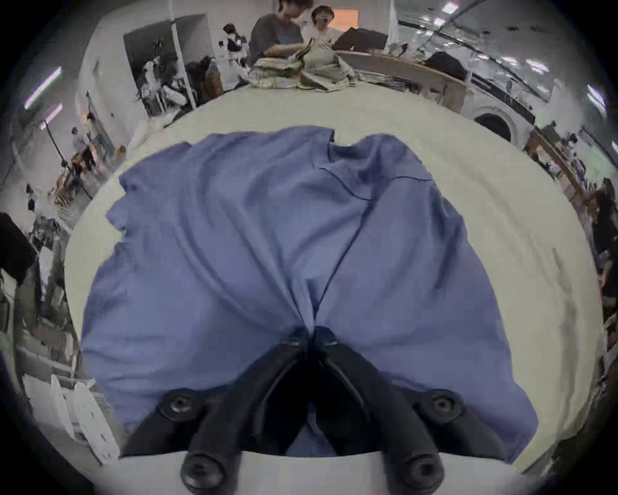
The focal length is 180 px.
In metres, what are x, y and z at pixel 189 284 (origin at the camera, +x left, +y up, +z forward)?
(0.091, -0.027, 0.118)

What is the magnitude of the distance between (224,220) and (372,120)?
325mm

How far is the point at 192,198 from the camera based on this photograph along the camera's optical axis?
0.474 feet

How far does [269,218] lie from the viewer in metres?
0.137

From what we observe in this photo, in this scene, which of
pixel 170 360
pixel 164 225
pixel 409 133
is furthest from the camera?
pixel 409 133

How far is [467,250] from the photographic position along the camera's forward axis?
0.404 feet

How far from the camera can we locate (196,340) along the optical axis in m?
0.102

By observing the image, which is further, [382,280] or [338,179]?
[338,179]

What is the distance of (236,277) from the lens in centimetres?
12.0

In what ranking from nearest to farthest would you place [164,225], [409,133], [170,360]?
[170,360] < [164,225] < [409,133]

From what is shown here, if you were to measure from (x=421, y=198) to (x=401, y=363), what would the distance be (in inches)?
5.47

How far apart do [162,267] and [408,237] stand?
205mm

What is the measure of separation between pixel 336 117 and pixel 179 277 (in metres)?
0.344

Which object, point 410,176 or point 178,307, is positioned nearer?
point 178,307

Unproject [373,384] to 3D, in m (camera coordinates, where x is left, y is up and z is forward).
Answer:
(-0.025, -0.053, 0.055)

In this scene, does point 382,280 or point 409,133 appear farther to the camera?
point 409,133

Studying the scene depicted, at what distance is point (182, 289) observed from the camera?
116mm

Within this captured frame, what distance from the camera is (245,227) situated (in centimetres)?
13.3

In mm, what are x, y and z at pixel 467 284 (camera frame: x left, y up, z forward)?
(-131, -30, 113)

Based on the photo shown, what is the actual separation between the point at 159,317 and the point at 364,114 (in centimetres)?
44.8

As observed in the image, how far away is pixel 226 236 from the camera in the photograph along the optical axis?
132 millimetres

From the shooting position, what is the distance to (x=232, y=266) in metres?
0.123

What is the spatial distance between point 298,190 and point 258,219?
0.134 ft
